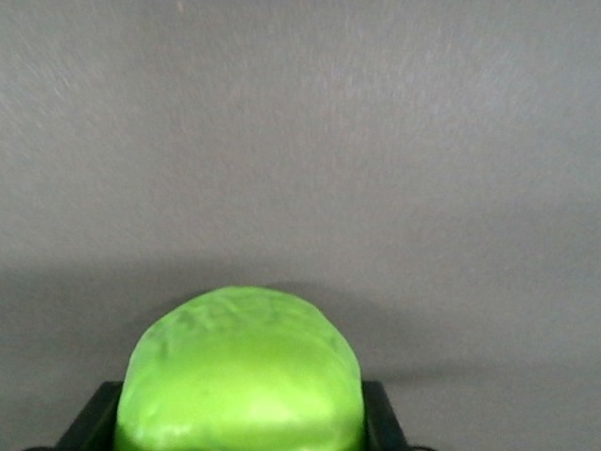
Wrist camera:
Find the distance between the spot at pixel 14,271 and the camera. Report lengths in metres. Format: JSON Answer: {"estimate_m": 0.171}
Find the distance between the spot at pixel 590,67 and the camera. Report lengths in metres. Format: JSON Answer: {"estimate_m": 0.185}
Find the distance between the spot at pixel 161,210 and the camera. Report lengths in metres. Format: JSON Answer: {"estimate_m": 0.174}
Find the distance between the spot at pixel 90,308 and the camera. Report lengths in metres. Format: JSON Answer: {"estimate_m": 0.175}
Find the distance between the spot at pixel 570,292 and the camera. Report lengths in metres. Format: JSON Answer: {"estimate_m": 0.192}
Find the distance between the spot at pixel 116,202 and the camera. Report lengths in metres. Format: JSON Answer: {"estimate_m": 0.173}
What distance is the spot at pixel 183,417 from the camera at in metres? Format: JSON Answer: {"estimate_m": 0.118}
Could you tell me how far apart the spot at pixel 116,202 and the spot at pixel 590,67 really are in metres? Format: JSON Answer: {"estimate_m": 0.167}
